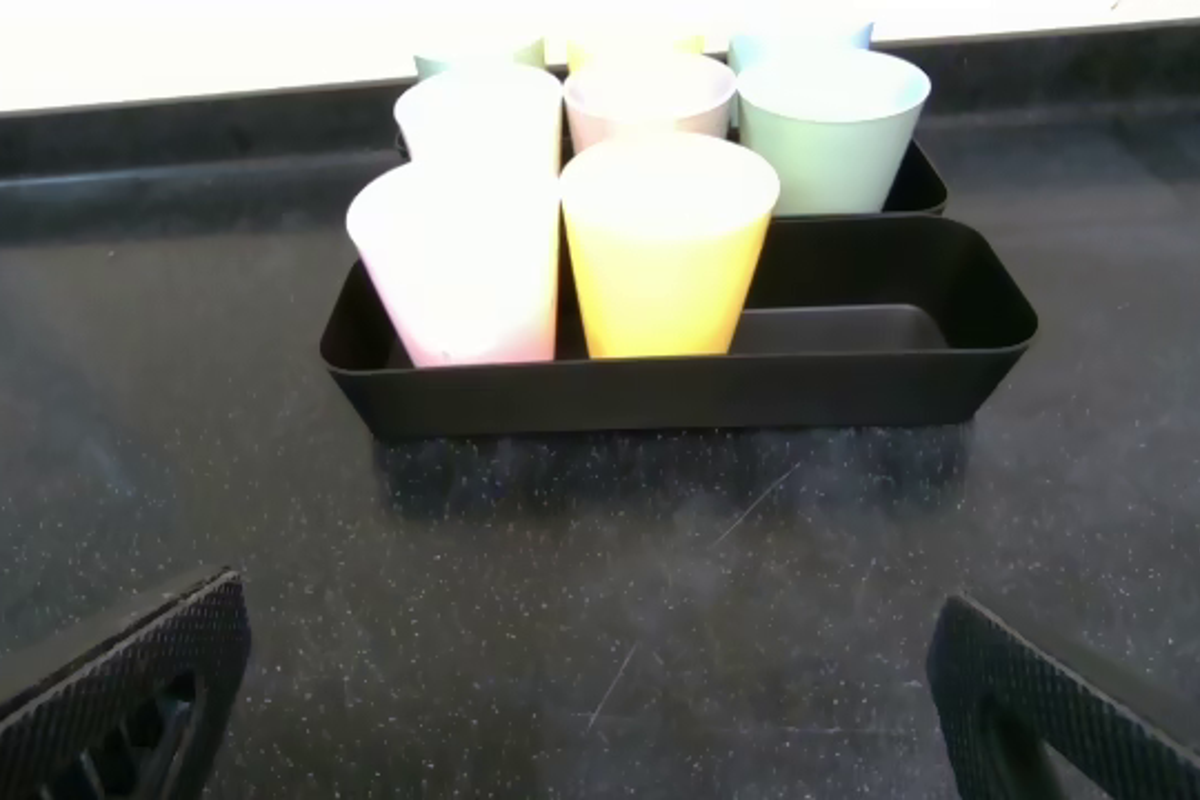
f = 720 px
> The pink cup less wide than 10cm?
yes
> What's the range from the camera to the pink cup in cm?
23.6cm
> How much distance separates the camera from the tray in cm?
31.5cm
